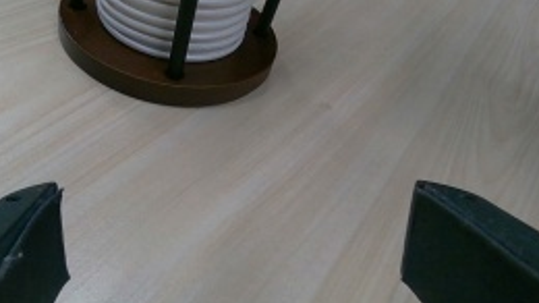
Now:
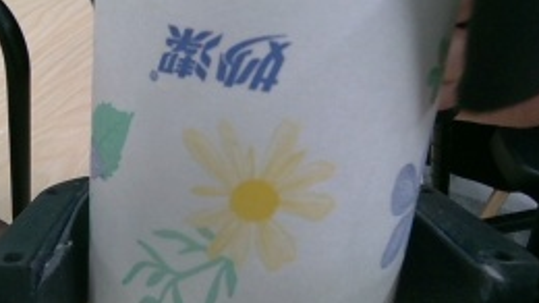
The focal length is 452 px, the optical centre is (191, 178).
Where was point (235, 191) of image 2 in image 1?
out of view
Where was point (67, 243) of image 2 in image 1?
on the gripper
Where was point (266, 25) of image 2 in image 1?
out of view
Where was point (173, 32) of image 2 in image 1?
out of view
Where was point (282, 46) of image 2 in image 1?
out of view
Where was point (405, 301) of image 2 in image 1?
on the gripper
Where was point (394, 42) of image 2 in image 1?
out of view
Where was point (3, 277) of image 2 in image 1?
on the gripper
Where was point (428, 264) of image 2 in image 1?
on the gripper
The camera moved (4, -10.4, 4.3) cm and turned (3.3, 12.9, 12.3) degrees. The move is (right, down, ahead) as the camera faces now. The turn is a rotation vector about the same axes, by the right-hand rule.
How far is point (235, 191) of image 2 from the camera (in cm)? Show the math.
Same point in image 1: out of view, so can't triangulate
Depth by eye ≈ 5.5 cm
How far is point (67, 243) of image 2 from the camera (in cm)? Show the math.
Same point in image 1: it moves with the camera, so can't triangulate
Depth by eye ≈ 7.2 cm
